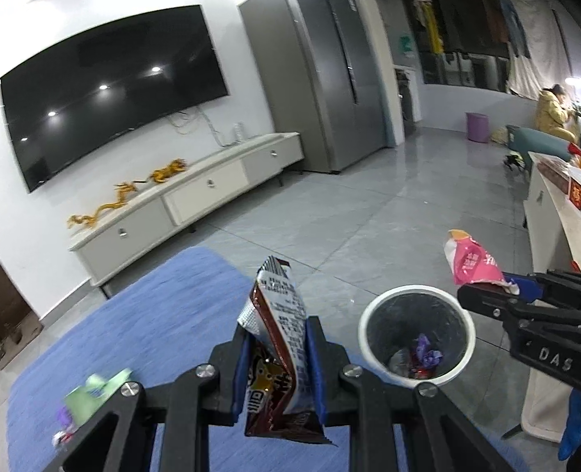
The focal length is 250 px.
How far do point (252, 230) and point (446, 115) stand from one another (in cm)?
330.8

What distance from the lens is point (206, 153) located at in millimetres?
1749

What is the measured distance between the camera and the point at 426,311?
1.711 feet

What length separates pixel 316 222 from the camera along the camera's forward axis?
4.549 feet

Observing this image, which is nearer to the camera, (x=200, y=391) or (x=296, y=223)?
(x=200, y=391)

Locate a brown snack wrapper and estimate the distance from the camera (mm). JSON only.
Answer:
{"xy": [279, 350], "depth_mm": 91}

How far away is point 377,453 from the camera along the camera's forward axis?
0.131 ft

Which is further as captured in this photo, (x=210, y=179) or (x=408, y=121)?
(x=408, y=121)

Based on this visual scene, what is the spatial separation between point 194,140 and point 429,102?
3.260m

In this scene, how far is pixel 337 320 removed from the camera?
2.649 ft

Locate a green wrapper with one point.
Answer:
(82, 404)

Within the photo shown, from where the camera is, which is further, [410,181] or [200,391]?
[410,181]

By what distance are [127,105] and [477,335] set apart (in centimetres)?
207.3

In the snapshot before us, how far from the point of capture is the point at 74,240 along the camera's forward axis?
106.1cm

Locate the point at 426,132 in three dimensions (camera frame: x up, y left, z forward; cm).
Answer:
(142.9, -184.2, 284.7)

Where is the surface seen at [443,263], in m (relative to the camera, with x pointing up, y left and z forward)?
(-0.102, -0.634, 0.901)

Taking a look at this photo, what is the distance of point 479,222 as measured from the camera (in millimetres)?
1068

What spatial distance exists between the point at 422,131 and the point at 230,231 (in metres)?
2.957

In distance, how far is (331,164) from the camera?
1.923 m
